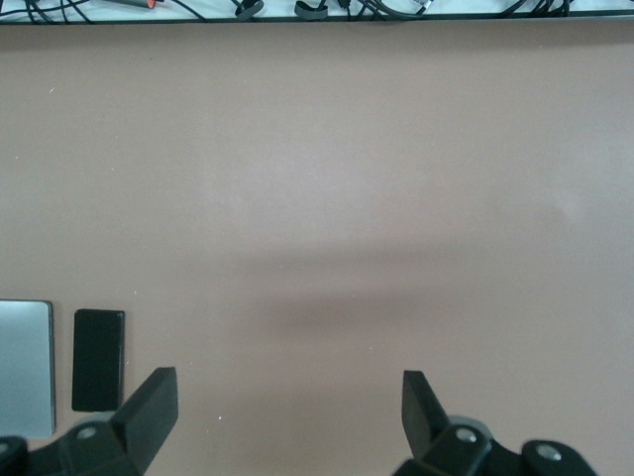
**Question:** In this image, is the phone seen at x=98, y=359 over 410 mm away from the camera? Yes or no?
**Answer:** Yes

**Question:** Let me know the depth of pixel x=448, y=329. Use millimeters. Number only.
**Answer:** 590

**Question:** what is distance of pixel x=142, y=63 to the camera
Use millimeters. Number only.
**Answer:** 552

**Question:** how far away is pixel x=617, y=63 from the camera in this shot
Use millimeters. Number only.
**Answer:** 566

**Question:** distance camera pixel x=12, y=182
Use millimeters. Number only.
**Answer:** 561

**Question:** Can you tell how far pixel x=370, y=450 is from the camera? Use millimeters. Number only.
**Answer:** 601

